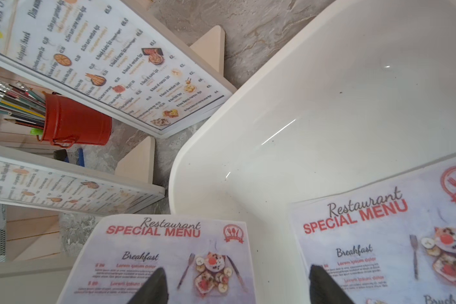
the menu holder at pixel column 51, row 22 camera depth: 18.4 cm
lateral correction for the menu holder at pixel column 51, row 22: 16.2 cm to the left
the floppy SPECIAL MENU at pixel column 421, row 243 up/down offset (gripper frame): 3.3 cm down
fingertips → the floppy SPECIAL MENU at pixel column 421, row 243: 14.2 cm
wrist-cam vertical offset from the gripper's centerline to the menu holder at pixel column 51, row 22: 10.1 cm up
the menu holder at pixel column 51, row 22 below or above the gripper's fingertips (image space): above
